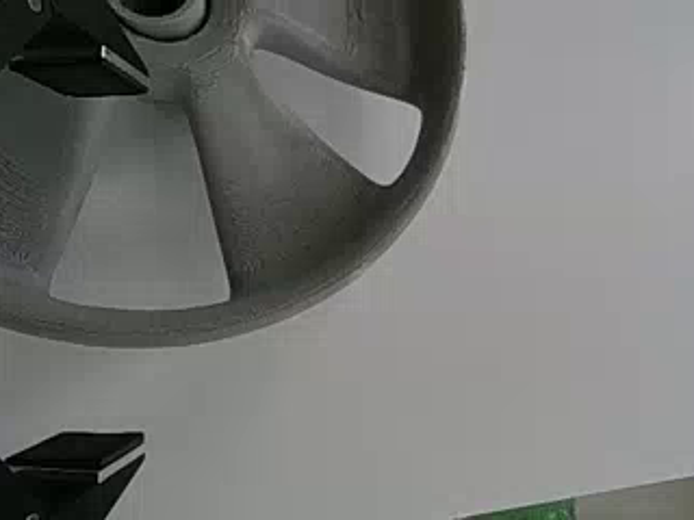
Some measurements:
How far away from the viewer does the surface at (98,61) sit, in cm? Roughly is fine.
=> Approximately 12 cm.
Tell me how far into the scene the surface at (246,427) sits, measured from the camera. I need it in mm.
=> Around 292 mm.
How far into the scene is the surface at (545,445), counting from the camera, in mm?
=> Approximately 320 mm.
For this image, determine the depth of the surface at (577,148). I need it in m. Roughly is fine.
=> Roughly 0.33 m.
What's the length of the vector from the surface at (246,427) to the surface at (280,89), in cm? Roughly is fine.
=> Close to 21 cm.
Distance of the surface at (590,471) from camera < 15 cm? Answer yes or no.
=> No.
